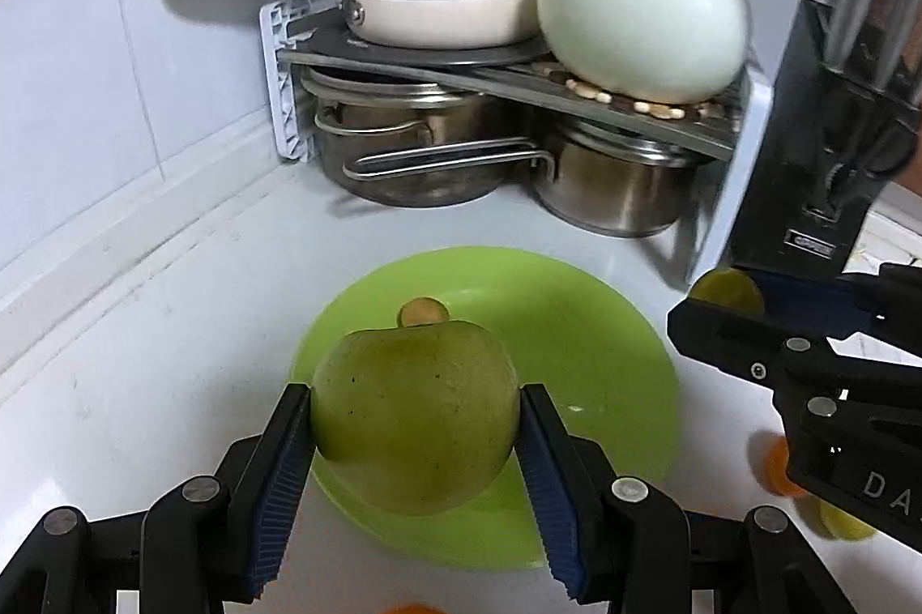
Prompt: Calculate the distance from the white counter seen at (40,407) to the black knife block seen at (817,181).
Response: ~21.6 inches

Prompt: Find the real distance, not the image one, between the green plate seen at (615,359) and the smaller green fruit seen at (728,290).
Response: ~5.9 inches

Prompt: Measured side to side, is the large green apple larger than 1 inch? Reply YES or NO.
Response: YES

